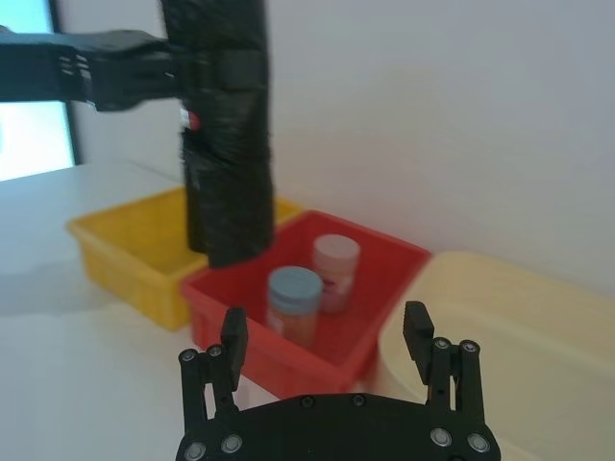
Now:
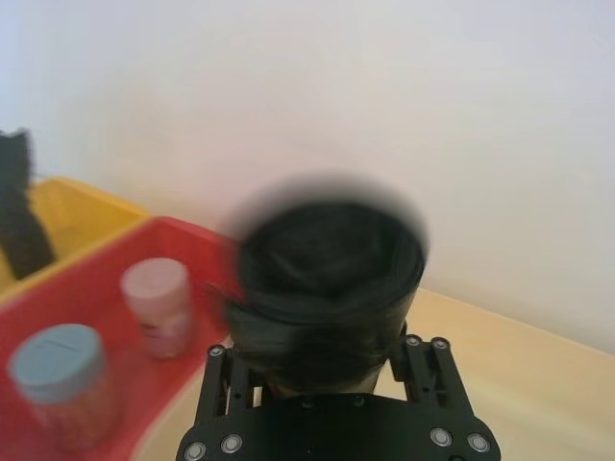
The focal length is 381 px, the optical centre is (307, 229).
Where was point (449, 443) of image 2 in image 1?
on the gripper
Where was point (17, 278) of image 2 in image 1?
[193, 249]
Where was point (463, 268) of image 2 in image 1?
[565, 262]
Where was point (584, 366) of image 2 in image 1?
out of view
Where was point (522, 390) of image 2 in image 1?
out of view
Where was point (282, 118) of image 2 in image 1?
[425, 140]
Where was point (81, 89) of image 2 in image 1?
hidden
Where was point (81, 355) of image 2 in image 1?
[313, 285]
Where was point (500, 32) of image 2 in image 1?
out of view
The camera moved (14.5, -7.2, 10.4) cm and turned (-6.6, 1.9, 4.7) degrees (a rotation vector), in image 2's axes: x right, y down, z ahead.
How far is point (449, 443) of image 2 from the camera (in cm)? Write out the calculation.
In image 1: it moves with the camera, so can't triangulate
Depth ≈ 9.7 cm
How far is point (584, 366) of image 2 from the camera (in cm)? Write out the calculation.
In image 1: out of view, so can't triangulate
Depth ≈ 30.1 cm
